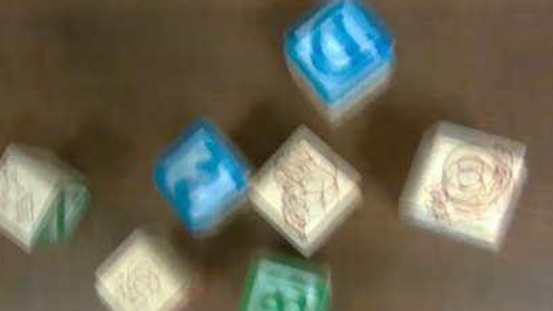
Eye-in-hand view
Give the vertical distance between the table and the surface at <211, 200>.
3.1cm
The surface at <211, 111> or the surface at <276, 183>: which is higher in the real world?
the surface at <276, 183>
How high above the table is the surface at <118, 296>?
3.0cm
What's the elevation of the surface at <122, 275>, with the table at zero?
2.9cm
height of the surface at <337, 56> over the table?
3.2cm
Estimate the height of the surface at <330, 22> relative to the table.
3.2cm
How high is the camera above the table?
20.0cm
